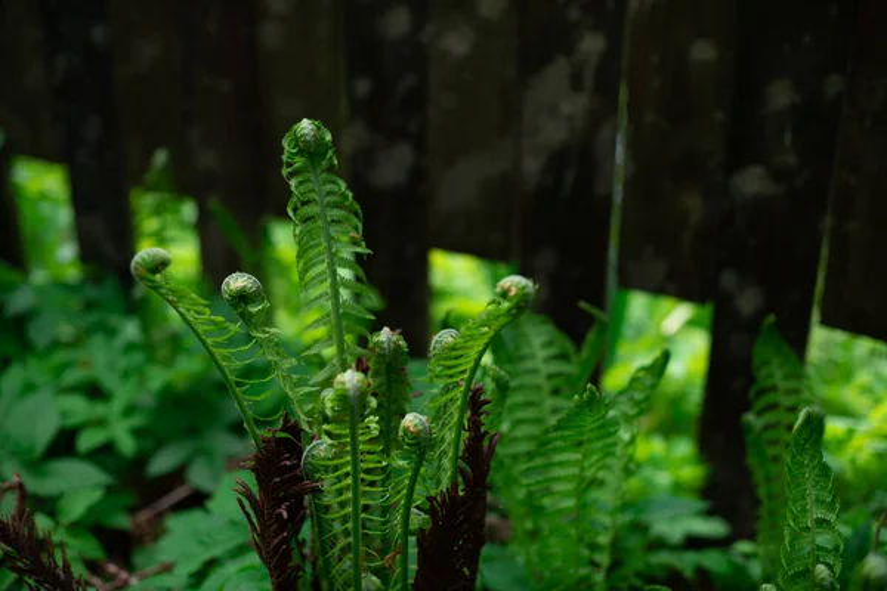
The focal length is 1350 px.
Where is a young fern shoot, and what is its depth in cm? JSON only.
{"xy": [464, 368], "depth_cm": 121.4}
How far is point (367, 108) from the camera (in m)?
1.811
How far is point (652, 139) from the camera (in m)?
1.661
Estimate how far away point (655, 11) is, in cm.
160.1
